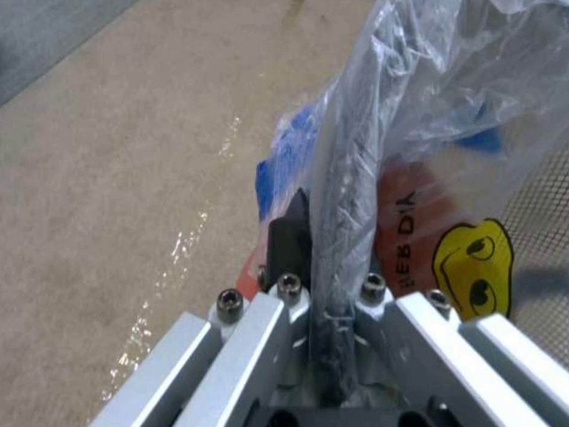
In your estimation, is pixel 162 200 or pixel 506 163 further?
pixel 162 200

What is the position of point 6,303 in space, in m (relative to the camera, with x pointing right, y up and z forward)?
(-0.391, -0.095, 0.414)

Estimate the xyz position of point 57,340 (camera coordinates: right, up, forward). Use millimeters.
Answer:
(-302, -127, 391)

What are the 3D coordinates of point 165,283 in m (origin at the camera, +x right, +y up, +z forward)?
(-0.178, -0.079, 0.445)

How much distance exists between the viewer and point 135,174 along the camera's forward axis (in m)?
0.565

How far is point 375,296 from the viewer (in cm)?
9.4

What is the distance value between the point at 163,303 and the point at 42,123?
0.474 metres

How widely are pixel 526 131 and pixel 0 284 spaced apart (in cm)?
61.7

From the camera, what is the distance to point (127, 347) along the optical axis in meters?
0.392

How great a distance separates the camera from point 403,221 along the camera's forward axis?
198mm

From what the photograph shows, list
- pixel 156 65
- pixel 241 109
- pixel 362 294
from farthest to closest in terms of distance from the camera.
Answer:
pixel 156 65 → pixel 241 109 → pixel 362 294

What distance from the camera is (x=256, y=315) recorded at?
8.2cm

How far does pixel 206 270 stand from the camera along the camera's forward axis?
0.459m

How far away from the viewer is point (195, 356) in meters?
0.076

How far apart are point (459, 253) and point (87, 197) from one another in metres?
0.575

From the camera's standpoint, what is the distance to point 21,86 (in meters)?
0.709

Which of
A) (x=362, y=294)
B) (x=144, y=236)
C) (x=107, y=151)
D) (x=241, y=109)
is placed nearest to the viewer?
(x=362, y=294)

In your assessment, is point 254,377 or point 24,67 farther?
point 24,67

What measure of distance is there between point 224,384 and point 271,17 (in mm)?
1061

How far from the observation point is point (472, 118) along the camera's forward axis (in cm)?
14.6

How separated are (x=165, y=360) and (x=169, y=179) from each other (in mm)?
530

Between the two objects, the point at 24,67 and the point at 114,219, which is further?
the point at 24,67

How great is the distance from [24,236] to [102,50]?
0.519m
